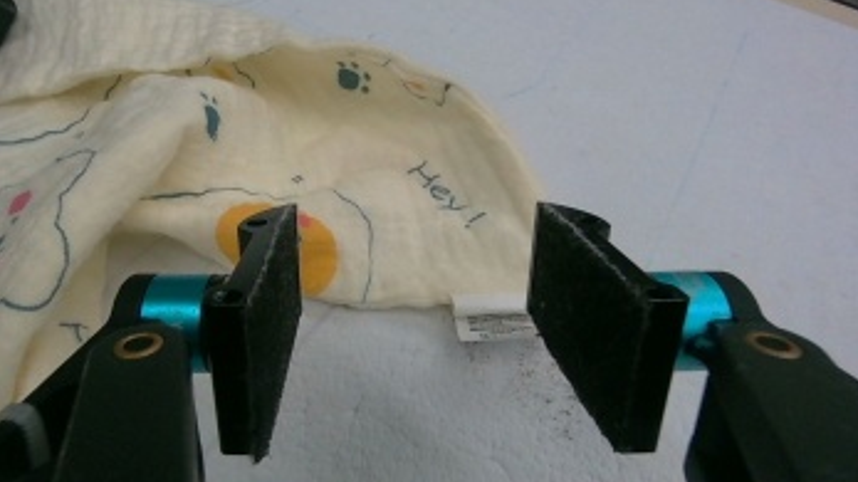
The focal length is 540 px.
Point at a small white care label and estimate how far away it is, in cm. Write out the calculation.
Location: (493, 320)
Edge pixels: (495, 295), (495, 339)
Size in the image = 339 - 295 = 44 px
Real size ≈ 1.3 cm
Depth = focal length × real size / size in the image = 540 × 1.3 / 44 = 16.0 cm
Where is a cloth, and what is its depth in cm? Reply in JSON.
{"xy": [362, 132], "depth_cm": 19.7}
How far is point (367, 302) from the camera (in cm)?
16.5
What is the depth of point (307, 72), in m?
0.194
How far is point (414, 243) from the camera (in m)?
0.175
